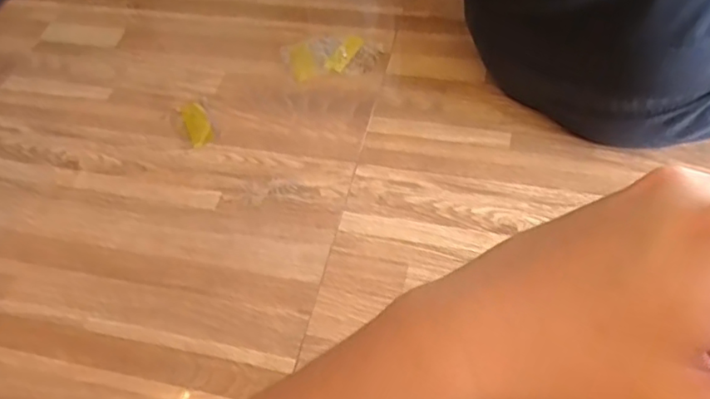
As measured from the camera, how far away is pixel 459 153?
0.781 m

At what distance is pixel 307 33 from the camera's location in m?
0.927

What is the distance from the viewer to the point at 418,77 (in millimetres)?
859

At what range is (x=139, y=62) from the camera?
934mm

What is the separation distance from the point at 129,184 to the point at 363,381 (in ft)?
2.212

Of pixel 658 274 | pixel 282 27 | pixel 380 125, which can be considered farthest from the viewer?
pixel 282 27

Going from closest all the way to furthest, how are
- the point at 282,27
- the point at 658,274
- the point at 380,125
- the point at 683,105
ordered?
the point at 658,274 → the point at 683,105 → the point at 380,125 → the point at 282,27

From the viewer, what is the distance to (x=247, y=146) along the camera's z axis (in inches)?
32.36

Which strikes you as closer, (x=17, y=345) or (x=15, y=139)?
(x=17, y=345)

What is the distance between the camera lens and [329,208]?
75.3 centimetres

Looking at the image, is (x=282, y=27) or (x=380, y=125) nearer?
(x=380, y=125)

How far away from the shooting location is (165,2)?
1024 millimetres

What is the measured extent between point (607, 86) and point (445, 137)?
0.218 m

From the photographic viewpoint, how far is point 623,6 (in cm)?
57.5

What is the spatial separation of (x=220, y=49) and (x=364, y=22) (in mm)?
228

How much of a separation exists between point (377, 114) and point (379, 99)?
0.026 meters

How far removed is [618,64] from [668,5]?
0.257 ft

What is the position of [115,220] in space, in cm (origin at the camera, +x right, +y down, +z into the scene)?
(-30.6, 2.7, 76.9)

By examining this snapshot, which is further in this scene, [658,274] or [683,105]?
[683,105]

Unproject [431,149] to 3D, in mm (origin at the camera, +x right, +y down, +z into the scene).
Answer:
(100, -66, 793)

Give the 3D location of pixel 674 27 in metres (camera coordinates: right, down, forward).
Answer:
(0.300, -0.161, 0.563)

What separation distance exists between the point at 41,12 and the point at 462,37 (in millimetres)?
707

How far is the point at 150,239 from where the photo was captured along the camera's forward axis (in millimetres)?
745
